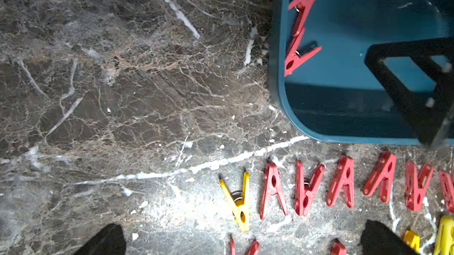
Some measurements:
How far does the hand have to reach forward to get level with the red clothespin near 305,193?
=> 0.128 m
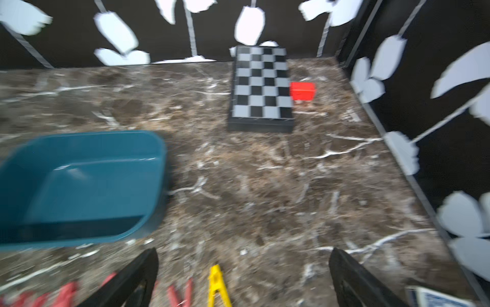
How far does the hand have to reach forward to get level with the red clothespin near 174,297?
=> 0.065 m
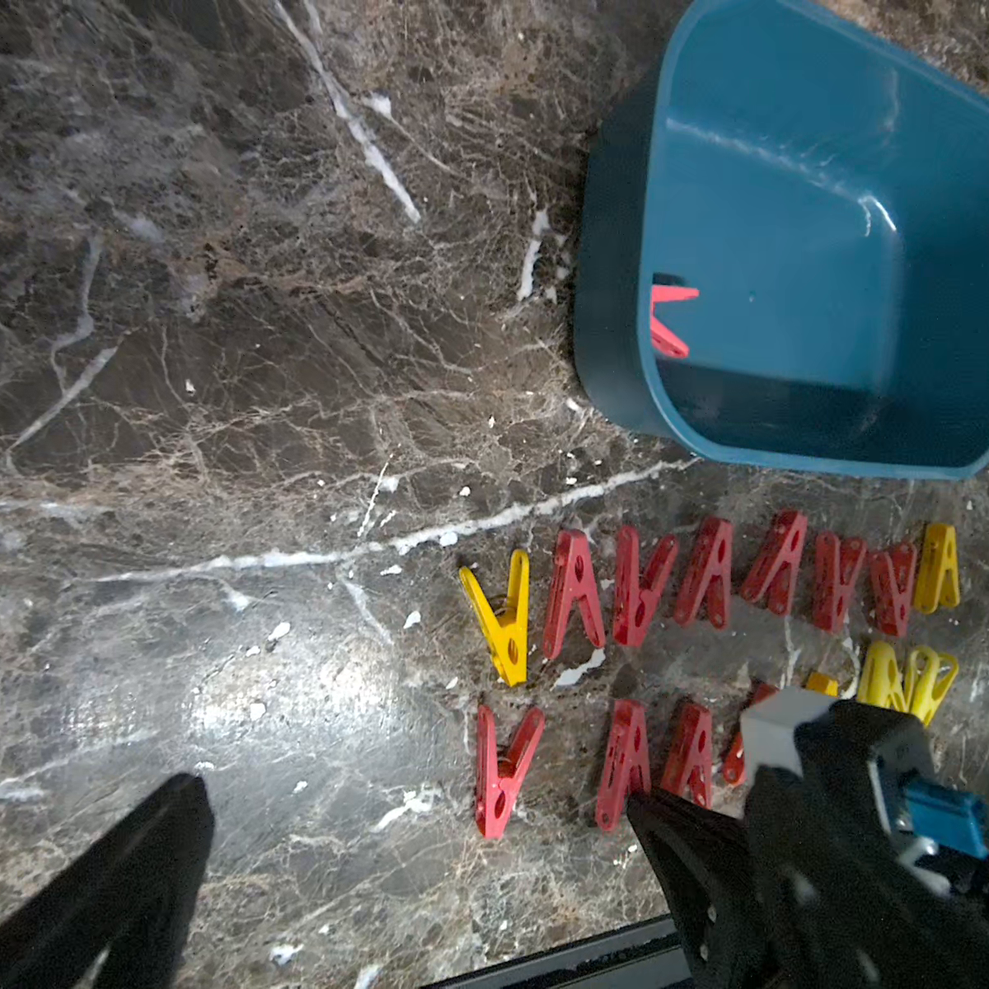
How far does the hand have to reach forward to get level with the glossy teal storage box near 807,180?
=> 0.275 m
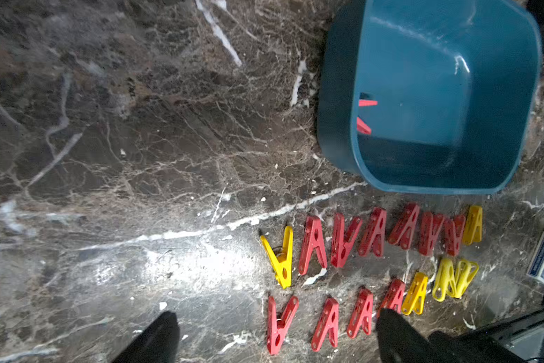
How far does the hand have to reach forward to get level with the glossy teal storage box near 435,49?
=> 0.243 m
